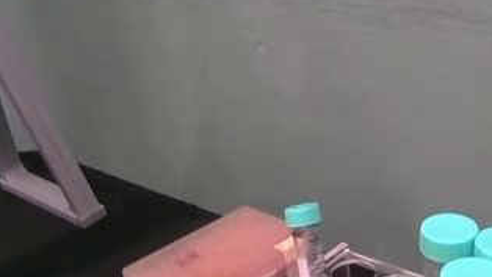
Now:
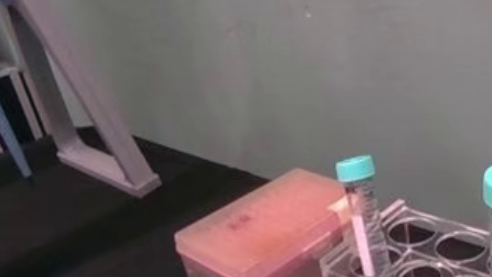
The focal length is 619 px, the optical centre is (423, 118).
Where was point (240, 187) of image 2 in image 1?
[188, 222]
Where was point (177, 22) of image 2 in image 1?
[128, 48]
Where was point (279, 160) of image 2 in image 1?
[225, 195]
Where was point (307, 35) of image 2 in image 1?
[259, 69]
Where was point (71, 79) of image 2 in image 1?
[22, 109]
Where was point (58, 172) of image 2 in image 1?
out of view
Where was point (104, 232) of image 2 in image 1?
[46, 262]
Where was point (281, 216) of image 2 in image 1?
[228, 254]
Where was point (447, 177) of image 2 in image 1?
[390, 213]
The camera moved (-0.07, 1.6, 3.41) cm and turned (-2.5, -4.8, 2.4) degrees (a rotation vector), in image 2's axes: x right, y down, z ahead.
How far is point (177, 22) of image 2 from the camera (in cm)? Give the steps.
In image 1: (128, 48)
Lens distortion: small
Corrected for the turn = (128, 48) rotated by (2.5, 4.8, -2.4) degrees = (185, 34)
Disparity in y = 34 - 22 = 12 px
Pixels from centre = 34 - 118 = -84 px
Depth = (focal length * move down - pixels from centre * move ahead) / disparity = (619 * 1.6 - (-84) * 3.41) / 12 = (990.4 - (-286.44)) / 12 = 1276.84 / 12 = 106.4 cm
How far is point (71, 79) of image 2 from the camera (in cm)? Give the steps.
In image 1: (22, 109)
Lens distortion: too large to triangulate
Depth ~ 55.0 cm
